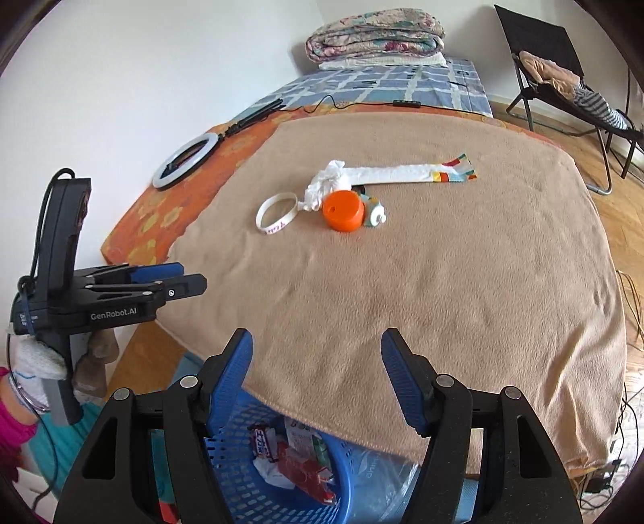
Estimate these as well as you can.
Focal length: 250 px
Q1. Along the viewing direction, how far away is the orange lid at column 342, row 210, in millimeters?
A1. I'd say 261 millimeters.

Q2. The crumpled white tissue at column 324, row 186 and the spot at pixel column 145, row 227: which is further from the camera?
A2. That would be the spot at pixel column 145, row 227.

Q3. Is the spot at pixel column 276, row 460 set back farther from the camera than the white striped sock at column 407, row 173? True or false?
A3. true

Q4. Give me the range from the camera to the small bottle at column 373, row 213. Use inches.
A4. About 10.2 inches.

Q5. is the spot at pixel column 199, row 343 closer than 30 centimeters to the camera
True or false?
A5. true

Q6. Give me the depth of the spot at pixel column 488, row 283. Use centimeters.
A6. It's roughly 19.5 centimeters from the lens.

